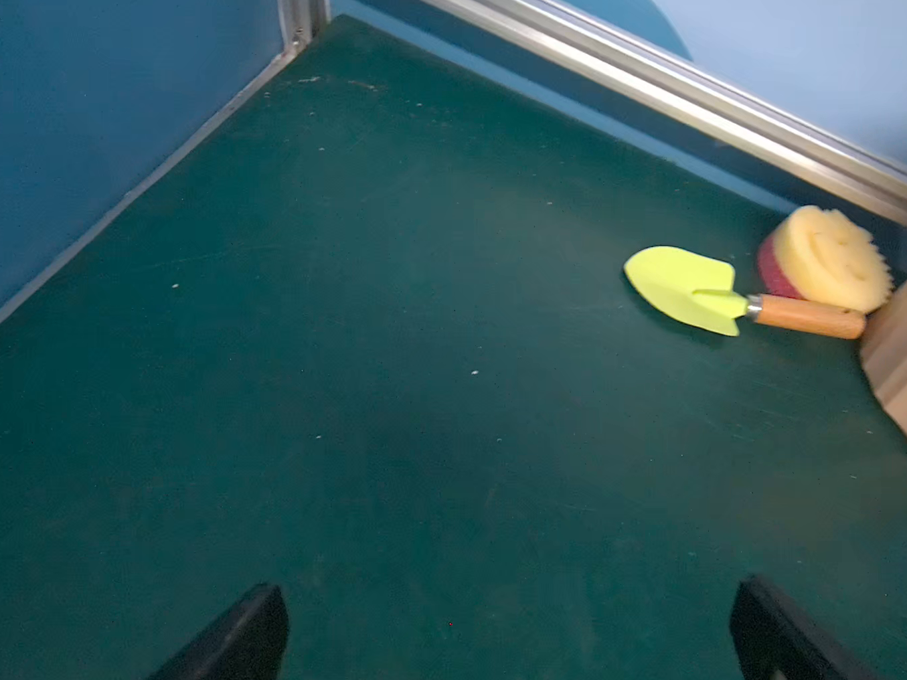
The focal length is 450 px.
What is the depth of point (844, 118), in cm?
38.2
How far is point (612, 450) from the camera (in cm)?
28.4
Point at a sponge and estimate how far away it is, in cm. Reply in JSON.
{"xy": [822, 262], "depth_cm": 37.0}
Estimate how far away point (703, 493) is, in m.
0.29
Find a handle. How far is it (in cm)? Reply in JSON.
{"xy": [782, 312], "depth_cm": 35.1}
